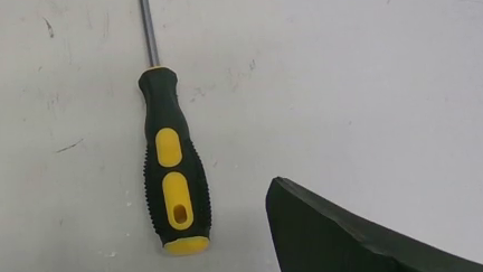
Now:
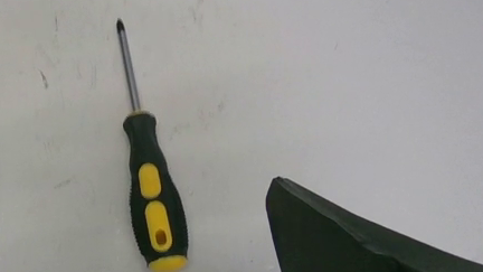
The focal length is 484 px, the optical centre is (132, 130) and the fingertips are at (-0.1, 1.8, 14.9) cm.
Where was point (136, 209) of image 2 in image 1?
[152, 181]
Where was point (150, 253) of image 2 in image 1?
[166, 232]
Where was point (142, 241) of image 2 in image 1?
[158, 217]
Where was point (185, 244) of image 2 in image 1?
[207, 223]
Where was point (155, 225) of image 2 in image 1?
[174, 200]
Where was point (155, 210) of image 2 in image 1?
[175, 183]
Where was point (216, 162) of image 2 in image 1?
[245, 129]
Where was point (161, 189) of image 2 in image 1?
[182, 158]
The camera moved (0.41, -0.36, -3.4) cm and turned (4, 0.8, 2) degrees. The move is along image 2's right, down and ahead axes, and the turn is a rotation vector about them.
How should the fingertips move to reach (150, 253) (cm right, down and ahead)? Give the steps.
Same point in image 1: (166, 232)
Lens distortion: small
Corrected for the turn = (166, 232) rotated by (-4, -0.8, -2) degrees = (164, 267)
Parallax in x = 164 - 150 = 14 px
Pixels from centre = 164 - 132 = 32 px
Depth = (focal length · move right - pixels from centre · move ahead) / parallax = (484 · 0.41 - 32 · (-3.4)) / 14 = (198.44 - (-108.8)) / 14 = 307.24 / 14 = 21.9 cm
Right of the camera = (x - centre x) · depth / focal length = (150 - 132) · 21.9 / 484 = 0.8 cm
Down from the camera = (y - centre y) · depth / focal length = (253 - 130) · 21.9 / 484 = 5.6 cm
From the fingertips = (right, down, depth) - fingertips = (0.8, 5.6, 21.9) - (-0.1, 1.8, 14.9) = (0.9, 3.8, 7.0) cm
Between the fingers? no
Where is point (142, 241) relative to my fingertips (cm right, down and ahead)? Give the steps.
Same point in image 1: (158, 217)
Lens distortion: small
Corrected for the turn = (158, 217) rotated by (-4, -0.8, -2) degrees = (155, 251)
Parallax in x = 155 - 142 = 13 px
Pixels from centre = 155 - 132 = 23 px
Depth = (focal length · move right - pixels from centre · move ahead) / parallax = (484 · 0.41 - 23 · (-3.4)) / 13 = (198.44 - (-78.2)) / 13 = 276.64 / 13 = 21.3 cm
Right of the camera = (x - centre x) · depth / focal length = (142 - 132) · 21.3 / 484 = 0.4 cm
Down from the camera = (y - centre y) · depth / focal length = (241 - 130) · 21.3 / 484 = 4.9 cm
From the fingertips = (right, down, depth) - fingertips = (0.4, 4.9, 21.3) - (-0.1, 1.8, 14.9) = (0.5, 3.1, 6.4) cm
Between the fingers? no
